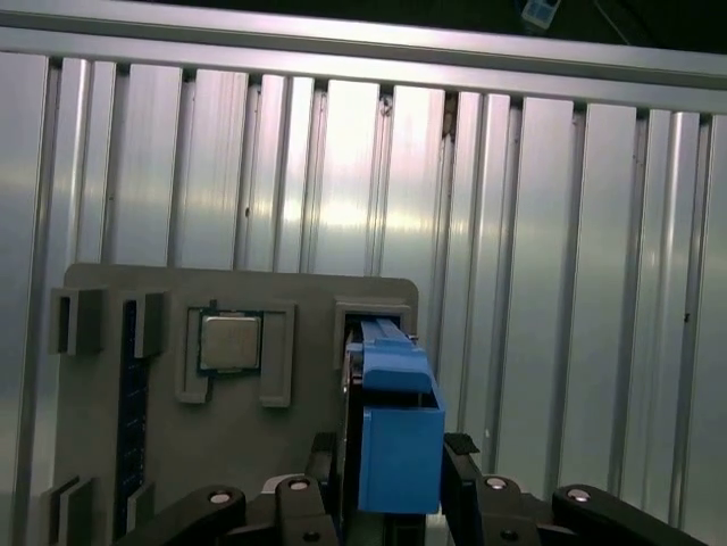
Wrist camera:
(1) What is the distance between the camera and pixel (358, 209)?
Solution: 10.8 in
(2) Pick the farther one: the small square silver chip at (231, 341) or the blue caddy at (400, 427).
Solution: The small square silver chip
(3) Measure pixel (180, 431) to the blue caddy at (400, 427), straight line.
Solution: 7.7 in
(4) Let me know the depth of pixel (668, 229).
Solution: 11.0 in
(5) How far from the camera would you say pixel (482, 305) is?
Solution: 10.9 in
